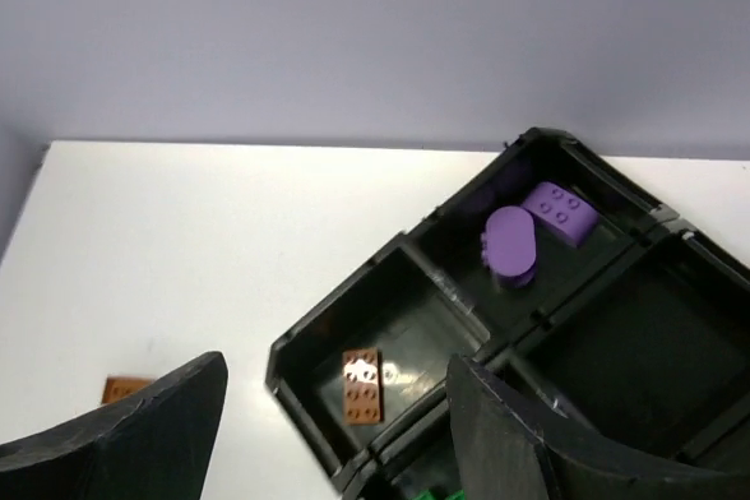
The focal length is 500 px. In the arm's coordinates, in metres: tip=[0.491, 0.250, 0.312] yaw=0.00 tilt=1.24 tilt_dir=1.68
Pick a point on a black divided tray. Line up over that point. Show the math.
Black divided tray: pixel (626, 334)
Going straight down, the gripper lands at: (459, 442)
Gap right in the image ≈ 0.138 m
Gap up in the image ≈ 0.079 m
Image right, in the arm's axes = (cos(yaw), sin(yaw)) = (cos(0.00), sin(0.00)) = (1.000, 0.000)
Image up, in the arm's axes = (-sin(yaw), cos(yaw)) = (0.000, 1.000)
Move = gap right × image right + gap up × image up = 0.138 × (1.000, 0.000) + 0.079 × (0.000, 1.000) = (0.138, 0.079) m
New position = tip + move = (0.491, 0.250) + (0.138, 0.079) = (0.629, 0.329) m
Distance to move = √(0.138² + 0.079²) = 0.159 m
Lined up to begin with (within 0.02 m)? 0.159 ≥ 0.02, so no
